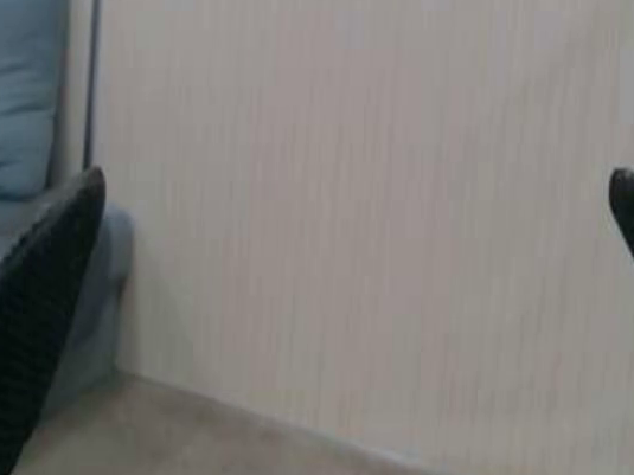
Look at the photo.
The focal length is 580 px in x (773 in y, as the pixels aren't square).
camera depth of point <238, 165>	116.9 centimeters.
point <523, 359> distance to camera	106.0 centimeters.
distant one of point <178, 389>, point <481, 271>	Point <178, 389>.
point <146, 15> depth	118.8 centimeters.
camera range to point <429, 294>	109.3 centimeters.
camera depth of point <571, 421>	105.0 centimeters.
